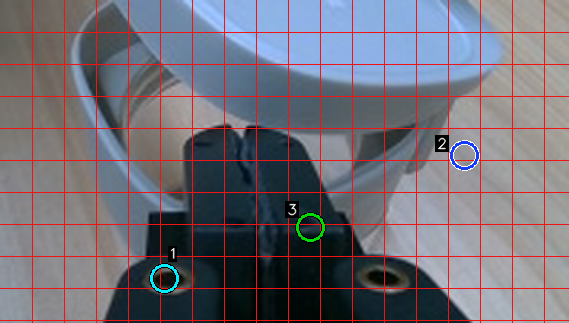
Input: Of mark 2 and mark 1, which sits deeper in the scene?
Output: Mark 2.
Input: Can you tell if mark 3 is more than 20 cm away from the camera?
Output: No.
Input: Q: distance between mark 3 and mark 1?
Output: Roughly 1.9 cm.
